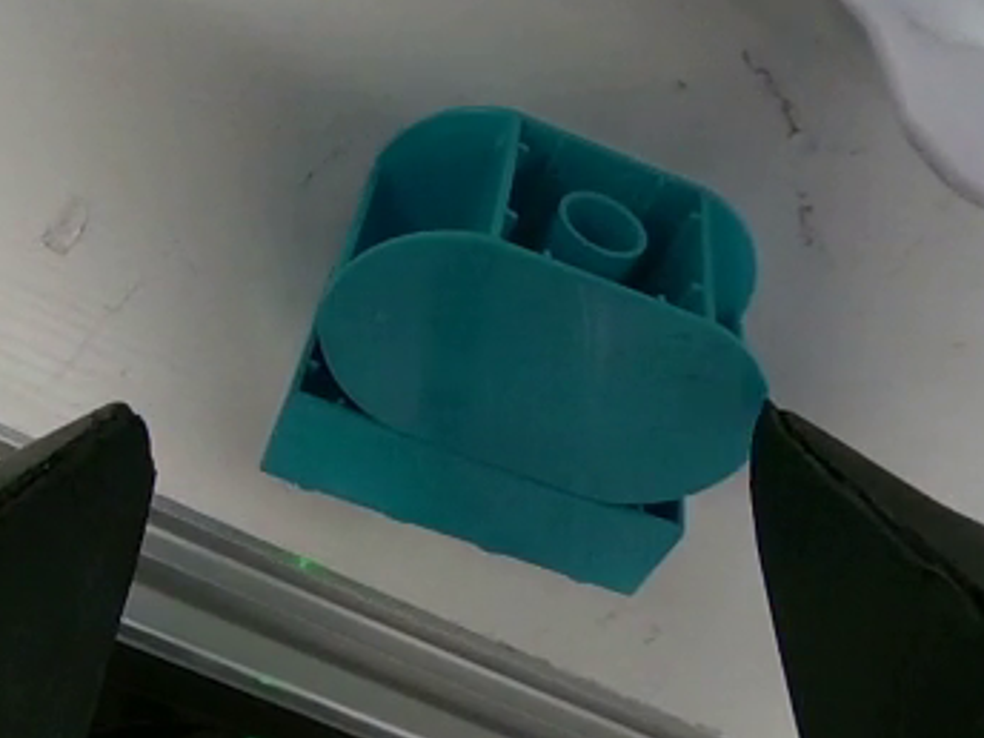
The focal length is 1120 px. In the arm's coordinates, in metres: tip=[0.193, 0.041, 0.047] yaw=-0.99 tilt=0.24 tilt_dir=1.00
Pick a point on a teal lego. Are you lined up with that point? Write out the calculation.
Teal lego: pixel (522, 350)
Going straight down, the gripper lands at: (455, 392)
Offset right in the image ≈ 0.009 m
Offset up in the image ≈ 0.008 m
Image right, in the arm's axes = (cos(yaw), sin(yaw)) = (cos(-0.99), sin(-0.99)) = (0.549, -0.836)
Image up, in the arm's axes = (-sin(yaw), cos(yaw)) = (0.836, 0.549)
Move = offset right × image right + offset up × image up = 0.009 × (0.549, -0.836) + 0.008 × (0.836, 0.549) = (0.012, -0.003) m
Target = tip + move = (0.193, 0.041) + (0.012, -0.003) = (0.205, 0.038) m
Length of the move = √(0.012² + (-0.003)²) = 0.012 m
Lined up (within 0.02 m)? 0.012 < 0.02, so yes
